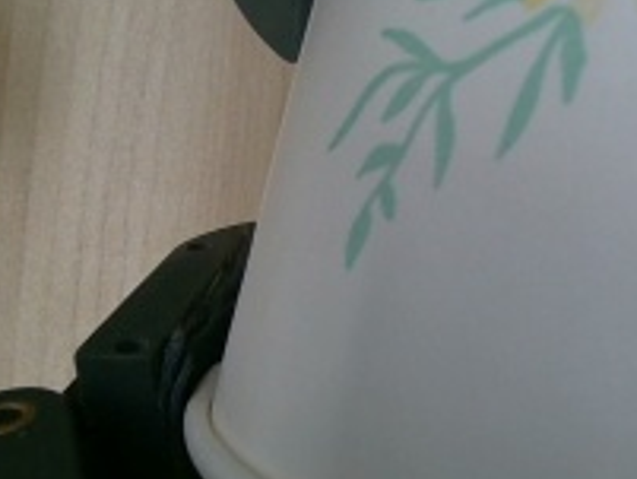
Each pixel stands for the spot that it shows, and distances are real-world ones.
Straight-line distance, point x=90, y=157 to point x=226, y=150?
2.7 centimetres

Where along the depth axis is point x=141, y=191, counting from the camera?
14.6 centimetres

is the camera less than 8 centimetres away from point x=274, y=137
No

